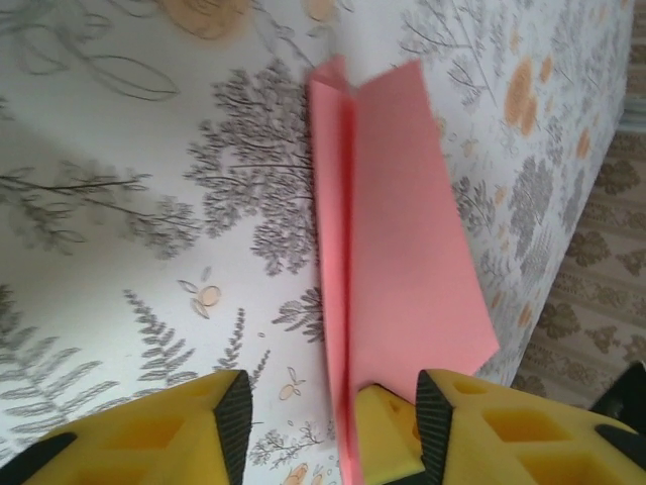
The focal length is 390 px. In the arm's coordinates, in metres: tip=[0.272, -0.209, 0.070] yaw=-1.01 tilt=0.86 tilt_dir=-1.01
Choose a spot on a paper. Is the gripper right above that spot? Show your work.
Paper: pixel (402, 297)
Where the gripper would land: (199, 300)
Offset right in the image ≈ 0.072 m
Offset up in the image ≈ -0.021 m
Image right, in the arm's axes = (cos(yaw), sin(yaw)) = (cos(-1.01), sin(-1.01)) = (0.532, -0.847)
Image up, in the arm's axes = (-sin(yaw), cos(yaw)) = (0.847, 0.532)
Move = offset right × image right + offset up × image up = 0.072 × (0.532, -0.847) + (-0.021) × (0.847, 0.532) = (0.021, -0.072) m
Goal = tip + move = (0.272, -0.209) + (0.021, -0.072) = (0.293, -0.281) m
Length of the move = √(0.021² + (-0.072)²) = 0.075 m
Lined up (within 0.02 m)? 0.075 ≥ 0.02, so no
